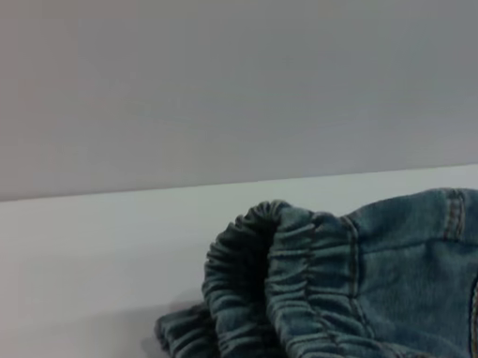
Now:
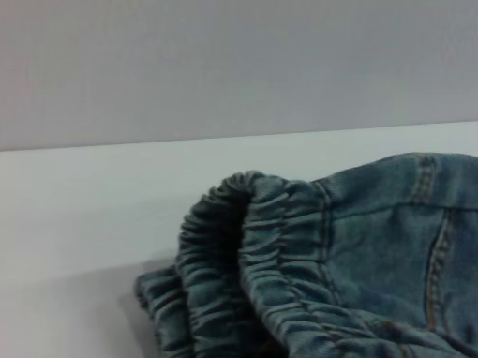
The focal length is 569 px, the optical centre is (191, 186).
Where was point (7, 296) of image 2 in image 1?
[31, 339]
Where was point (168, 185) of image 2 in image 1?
[190, 230]
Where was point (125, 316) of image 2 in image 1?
out of view
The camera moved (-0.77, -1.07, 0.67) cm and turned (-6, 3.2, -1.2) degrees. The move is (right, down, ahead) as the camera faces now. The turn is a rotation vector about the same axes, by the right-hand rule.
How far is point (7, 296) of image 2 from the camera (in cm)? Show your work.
Same point in image 1: (31, 339)
Lens distortion: small
Without the rotation = (31, 339) rotated by (6, -3.2, 1.2) degrees = (-2, 275)
Parallax in y = 275 - 296 = -21 px
Pixels from centre = 275 - 186 = 89 px
Depth = (focal length · move down - pixels from centre · move ahead) / parallax = (569 · (-1.07) - 89 · 0.67) / (-21) = (-608.83 - 59.63) / (-21) = -668.46 / (-21) = 31.8 cm
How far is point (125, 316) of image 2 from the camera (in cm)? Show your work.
Same point in image 1: out of view, so can't triangulate
Estimated depth ≈ 31.9 cm
